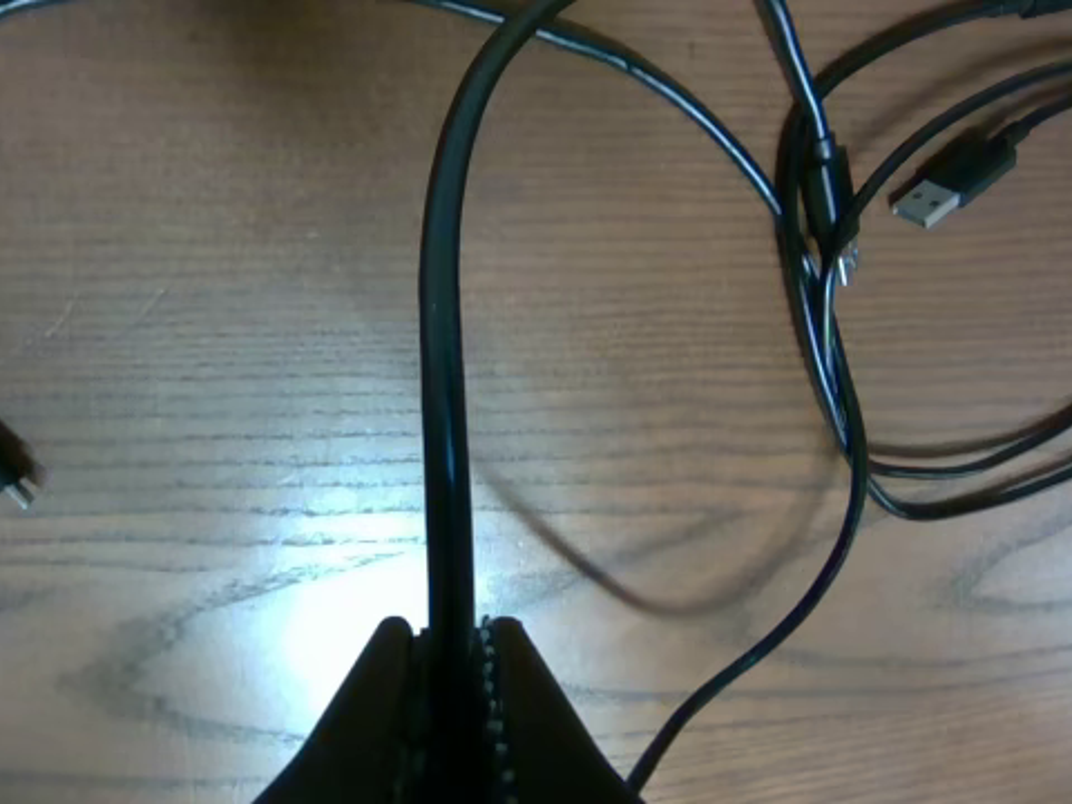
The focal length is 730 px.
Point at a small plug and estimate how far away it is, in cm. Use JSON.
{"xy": [974, 159], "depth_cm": 21.9}
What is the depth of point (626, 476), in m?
0.236
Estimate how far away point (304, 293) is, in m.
0.200
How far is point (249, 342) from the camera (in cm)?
20.1
